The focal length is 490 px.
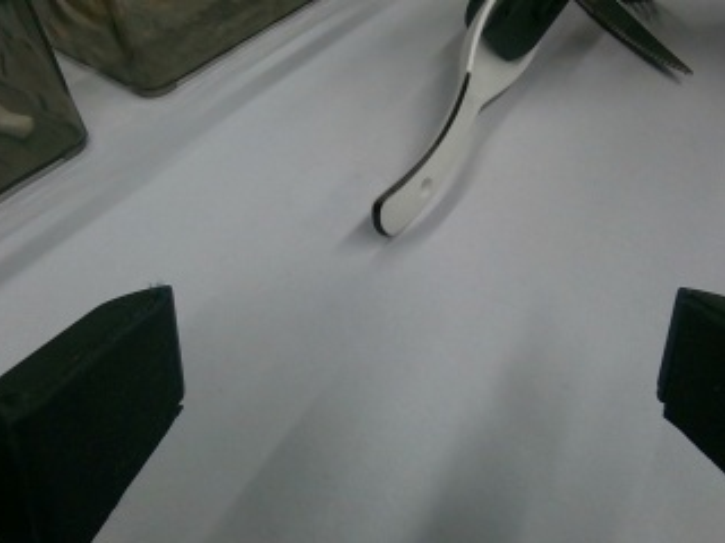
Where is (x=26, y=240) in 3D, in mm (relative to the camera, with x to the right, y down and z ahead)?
(-109, -10, 161)

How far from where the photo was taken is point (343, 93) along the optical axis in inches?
8.61

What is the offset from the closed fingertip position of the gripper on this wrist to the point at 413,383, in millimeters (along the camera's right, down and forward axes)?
(2, 24, 26)

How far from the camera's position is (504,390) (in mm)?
139

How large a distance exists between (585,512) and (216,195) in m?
0.150

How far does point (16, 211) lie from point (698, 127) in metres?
0.280

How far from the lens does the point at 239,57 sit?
23.1cm

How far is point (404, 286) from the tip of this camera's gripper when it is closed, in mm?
46

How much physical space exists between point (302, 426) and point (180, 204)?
0.092 metres

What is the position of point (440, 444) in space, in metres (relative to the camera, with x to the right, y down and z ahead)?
(0.021, 0.046, 0.129)

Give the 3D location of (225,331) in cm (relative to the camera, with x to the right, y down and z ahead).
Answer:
(-4.0, 1.8, 14.6)

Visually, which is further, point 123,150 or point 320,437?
point 123,150

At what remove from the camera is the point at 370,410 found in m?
0.134

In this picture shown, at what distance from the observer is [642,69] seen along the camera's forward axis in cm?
24.7

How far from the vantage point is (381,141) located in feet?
0.658

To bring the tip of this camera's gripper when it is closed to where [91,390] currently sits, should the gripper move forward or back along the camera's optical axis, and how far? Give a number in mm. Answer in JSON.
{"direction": "back", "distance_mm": 52}

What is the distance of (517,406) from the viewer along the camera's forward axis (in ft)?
0.448

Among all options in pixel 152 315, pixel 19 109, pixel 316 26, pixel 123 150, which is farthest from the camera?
pixel 316 26

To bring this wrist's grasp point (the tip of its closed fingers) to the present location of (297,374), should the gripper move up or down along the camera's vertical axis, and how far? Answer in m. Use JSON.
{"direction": "down", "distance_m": 0.021}

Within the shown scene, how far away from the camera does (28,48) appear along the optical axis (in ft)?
0.508

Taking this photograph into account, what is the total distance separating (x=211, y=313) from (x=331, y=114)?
10.5cm

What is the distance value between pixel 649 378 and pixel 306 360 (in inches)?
4.00

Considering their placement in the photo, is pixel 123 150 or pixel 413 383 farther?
pixel 123 150

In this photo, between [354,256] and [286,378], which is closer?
[286,378]

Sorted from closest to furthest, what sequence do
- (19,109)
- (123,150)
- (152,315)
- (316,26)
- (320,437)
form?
(152,315) < (320,437) < (19,109) < (123,150) < (316,26)

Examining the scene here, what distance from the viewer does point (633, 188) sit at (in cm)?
19.3

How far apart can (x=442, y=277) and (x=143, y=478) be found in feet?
0.335
